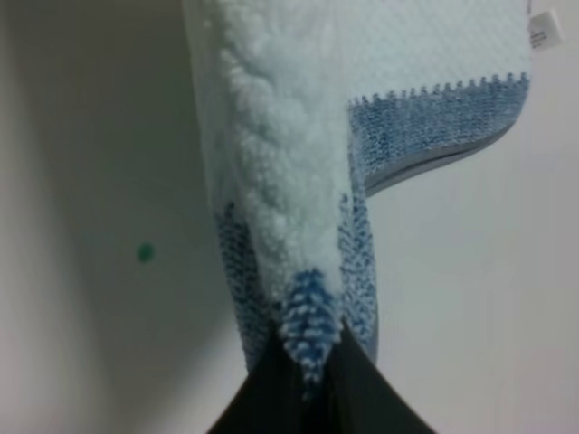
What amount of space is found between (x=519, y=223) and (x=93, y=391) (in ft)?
0.863

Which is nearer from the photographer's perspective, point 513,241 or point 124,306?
point 124,306

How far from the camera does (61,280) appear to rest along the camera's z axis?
0.735 ft

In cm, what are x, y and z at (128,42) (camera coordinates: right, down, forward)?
(-6.3, -6.8, 21.7)

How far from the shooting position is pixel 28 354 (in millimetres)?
224

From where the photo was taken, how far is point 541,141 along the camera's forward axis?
34.3cm

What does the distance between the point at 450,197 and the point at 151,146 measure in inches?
6.78

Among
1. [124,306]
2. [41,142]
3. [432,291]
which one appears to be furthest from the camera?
[432,291]

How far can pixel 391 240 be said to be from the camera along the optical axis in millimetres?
301

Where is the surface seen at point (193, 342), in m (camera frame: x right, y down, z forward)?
(-0.046, 0.058, 0.257)

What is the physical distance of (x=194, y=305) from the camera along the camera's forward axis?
25.3cm

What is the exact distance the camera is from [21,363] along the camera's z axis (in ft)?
0.734

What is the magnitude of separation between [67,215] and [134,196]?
0.027 m

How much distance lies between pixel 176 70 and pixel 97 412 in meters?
0.151

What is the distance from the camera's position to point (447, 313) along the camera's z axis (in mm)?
334

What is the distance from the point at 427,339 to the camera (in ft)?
1.085

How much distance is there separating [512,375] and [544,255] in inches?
3.34

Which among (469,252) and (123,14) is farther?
(469,252)

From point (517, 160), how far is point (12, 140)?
0.894 ft

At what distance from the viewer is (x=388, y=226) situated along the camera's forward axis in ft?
0.979

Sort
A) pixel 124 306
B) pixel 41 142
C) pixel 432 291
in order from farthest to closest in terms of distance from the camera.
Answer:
1. pixel 432 291
2. pixel 124 306
3. pixel 41 142

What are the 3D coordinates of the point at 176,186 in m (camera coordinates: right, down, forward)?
(-0.049, -0.014, 0.238)
